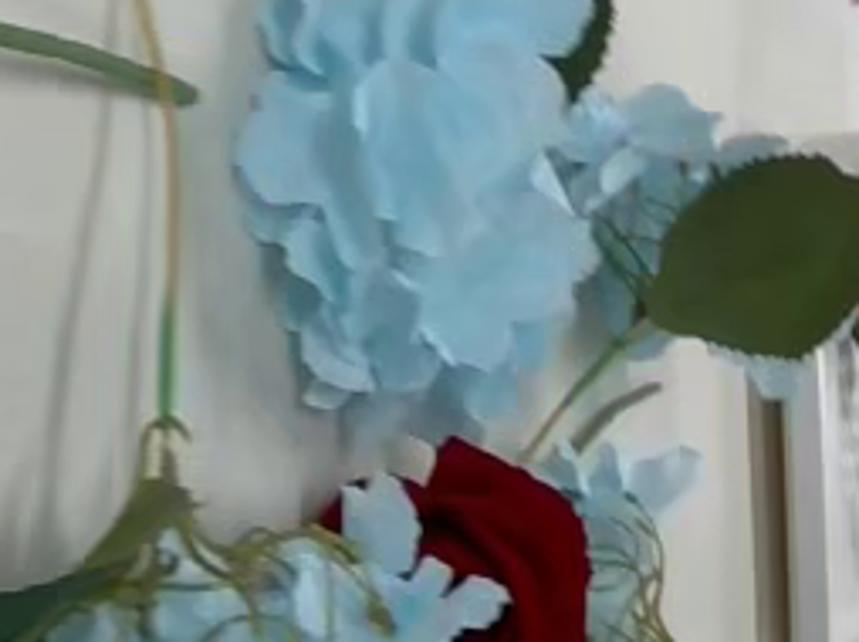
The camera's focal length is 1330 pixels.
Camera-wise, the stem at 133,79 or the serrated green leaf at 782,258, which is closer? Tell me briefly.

The stem, I think.

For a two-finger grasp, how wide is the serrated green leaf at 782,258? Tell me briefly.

8.0 centimeters wide.

